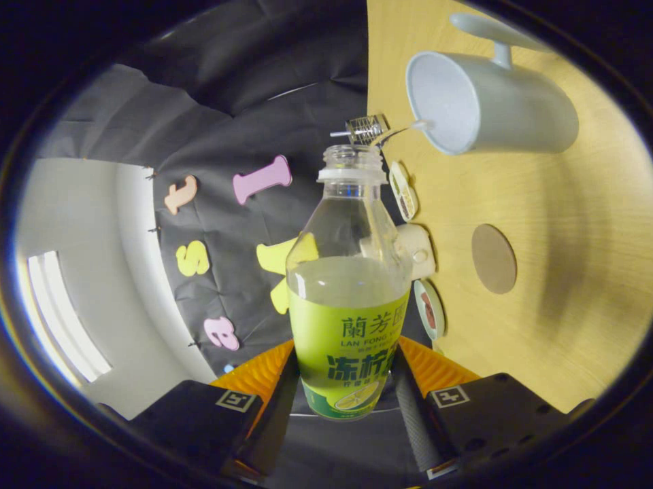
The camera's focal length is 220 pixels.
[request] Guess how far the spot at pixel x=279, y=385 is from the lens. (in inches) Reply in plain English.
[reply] The range from the camera to the spot at pixel x=279, y=385 is 3.2 in.
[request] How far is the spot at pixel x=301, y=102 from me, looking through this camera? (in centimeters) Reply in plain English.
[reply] The camera is separated from the spot at pixel x=301, y=102 by 77.6 cm.
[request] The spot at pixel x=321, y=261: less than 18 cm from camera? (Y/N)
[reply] Y
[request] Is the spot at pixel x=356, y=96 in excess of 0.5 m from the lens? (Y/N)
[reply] Y
